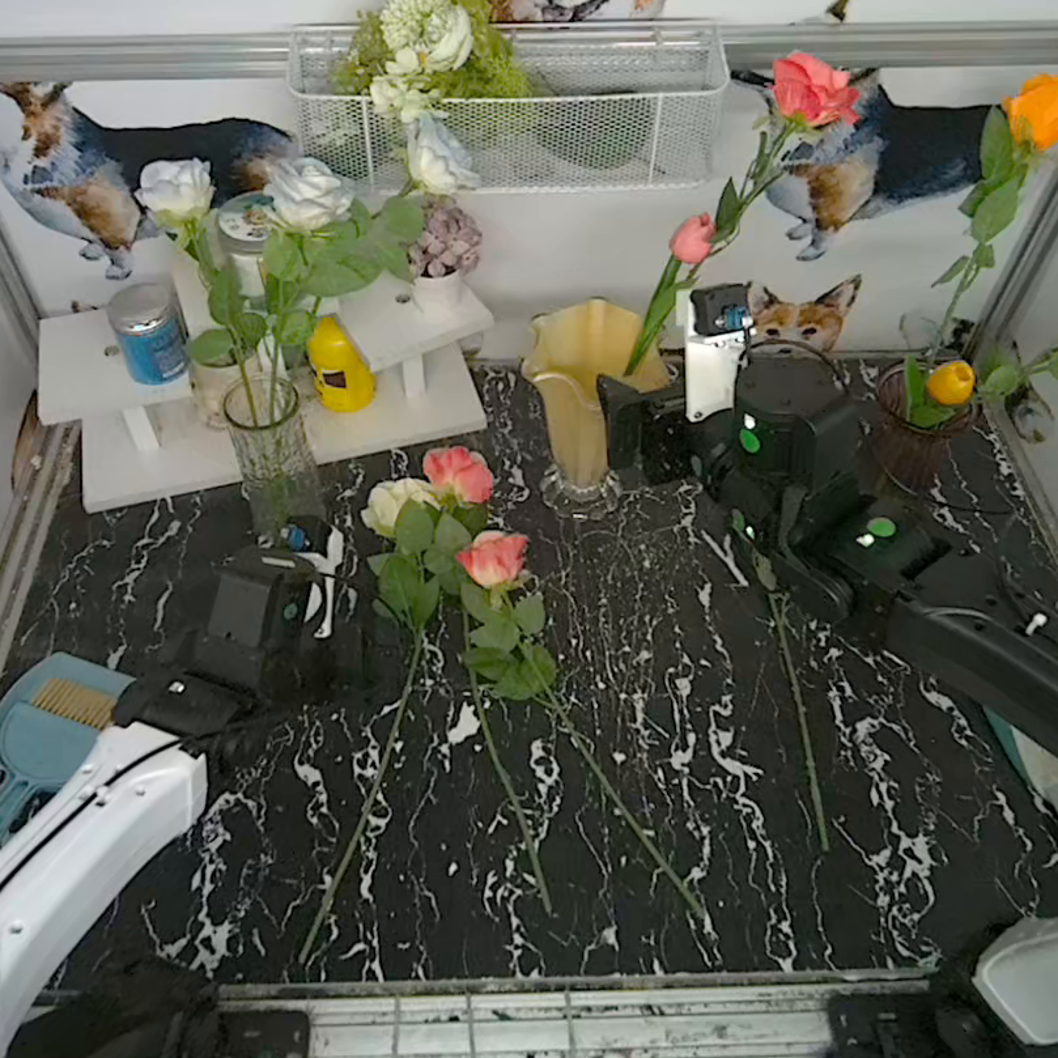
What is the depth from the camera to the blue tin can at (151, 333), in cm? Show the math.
Real size ~ 11.0 cm
Opposite edges: (136, 280), (166, 386)
Size in pixels = sqrt((166 - 136)**2 + (386 - 280)**2) = 110 px
Focal length ~ 980 px
Distance = focal length * real size / size in pixels = 980 * 11.0 / 110 = 98.0 cm
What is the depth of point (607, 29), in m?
0.950
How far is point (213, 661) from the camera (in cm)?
64.6
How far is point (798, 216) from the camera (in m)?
1.130
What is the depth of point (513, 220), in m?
1.113
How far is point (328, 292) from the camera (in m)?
0.900
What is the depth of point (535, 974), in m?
0.798
